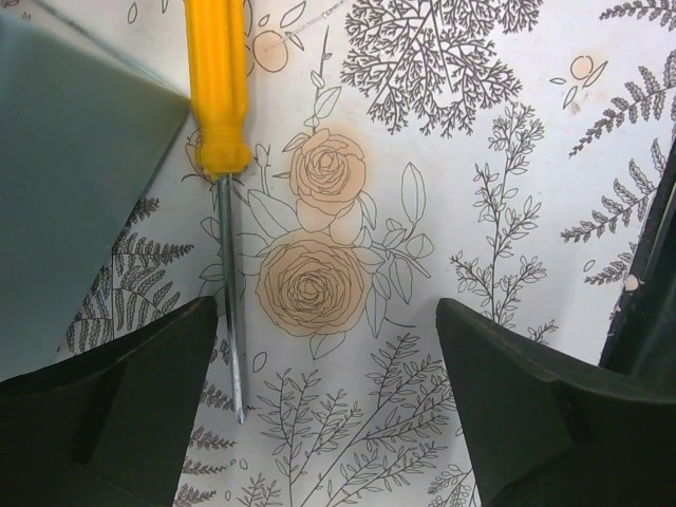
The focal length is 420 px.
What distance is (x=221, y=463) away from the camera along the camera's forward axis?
166mm

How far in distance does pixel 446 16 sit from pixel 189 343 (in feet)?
0.425

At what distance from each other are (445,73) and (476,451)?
0.115 m

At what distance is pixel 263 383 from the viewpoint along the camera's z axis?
159 millimetres

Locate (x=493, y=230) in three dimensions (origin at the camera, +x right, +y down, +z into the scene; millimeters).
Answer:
(58, -9, 146)

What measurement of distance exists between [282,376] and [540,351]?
0.312 ft

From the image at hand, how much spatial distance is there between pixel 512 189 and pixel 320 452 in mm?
124

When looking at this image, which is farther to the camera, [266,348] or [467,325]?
[266,348]

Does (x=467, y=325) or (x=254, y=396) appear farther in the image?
(x=254, y=396)

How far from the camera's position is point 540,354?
0.092 m

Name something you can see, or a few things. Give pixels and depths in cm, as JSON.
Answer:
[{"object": "yellow-handled screwdriver", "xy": [217, 85], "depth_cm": 12.0}]

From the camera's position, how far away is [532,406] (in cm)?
8.0

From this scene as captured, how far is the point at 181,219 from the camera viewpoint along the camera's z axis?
14.5 centimetres

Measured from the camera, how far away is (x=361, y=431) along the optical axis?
0.536 ft

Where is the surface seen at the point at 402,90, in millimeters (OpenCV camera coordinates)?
(24, -55, 135)

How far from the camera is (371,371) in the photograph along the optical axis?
157mm

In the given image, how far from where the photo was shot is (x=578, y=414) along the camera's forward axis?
65 mm

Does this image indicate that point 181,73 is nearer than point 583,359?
Yes
